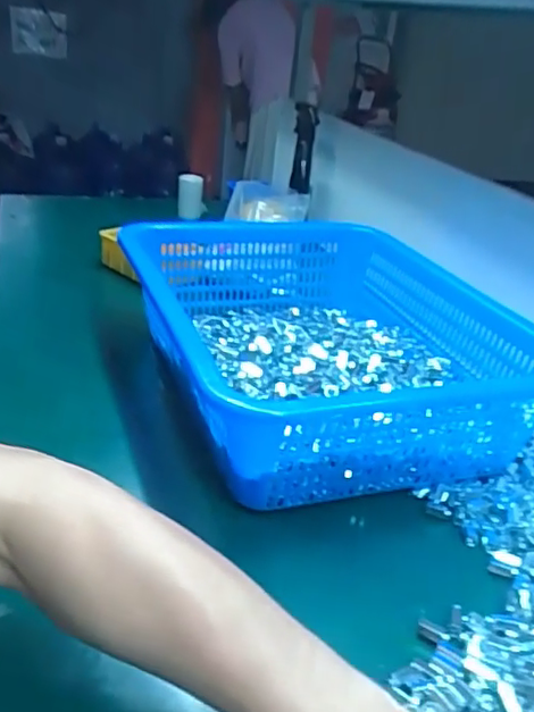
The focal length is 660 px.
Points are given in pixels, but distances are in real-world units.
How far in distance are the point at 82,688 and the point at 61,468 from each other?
0.15 meters

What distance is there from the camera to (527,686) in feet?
1.34

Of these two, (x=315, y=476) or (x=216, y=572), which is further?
(x=315, y=476)

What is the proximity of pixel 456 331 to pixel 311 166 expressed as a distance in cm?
52.8

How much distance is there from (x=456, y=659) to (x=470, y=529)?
0.15m

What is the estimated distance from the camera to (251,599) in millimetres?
337

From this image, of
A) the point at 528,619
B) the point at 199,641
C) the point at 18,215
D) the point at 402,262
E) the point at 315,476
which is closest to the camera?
the point at 199,641

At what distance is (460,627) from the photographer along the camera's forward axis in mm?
459

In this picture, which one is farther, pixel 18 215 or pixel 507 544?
pixel 18 215

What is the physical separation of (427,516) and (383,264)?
0.39m

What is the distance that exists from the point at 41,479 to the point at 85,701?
0.15m

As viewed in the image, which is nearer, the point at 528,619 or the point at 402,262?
the point at 528,619

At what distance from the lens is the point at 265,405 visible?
0.46 metres

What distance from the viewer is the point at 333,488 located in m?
0.56

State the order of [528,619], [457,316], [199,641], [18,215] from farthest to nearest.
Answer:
[18,215] → [457,316] → [528,619] → [199,641]

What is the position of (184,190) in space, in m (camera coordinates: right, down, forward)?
(-0.158, -0.317, 1.275)

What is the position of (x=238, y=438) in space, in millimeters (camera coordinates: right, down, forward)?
(-23, 67, 529)

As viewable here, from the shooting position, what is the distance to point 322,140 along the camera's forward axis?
1.17m

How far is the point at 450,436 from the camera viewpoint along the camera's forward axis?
582 millimetres

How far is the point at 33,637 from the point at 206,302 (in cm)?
51.8

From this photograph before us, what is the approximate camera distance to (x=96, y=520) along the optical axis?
1.095 ft

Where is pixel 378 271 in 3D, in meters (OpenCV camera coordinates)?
(0.148, -0.111, 0.886)

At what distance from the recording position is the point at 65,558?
0.32 metres
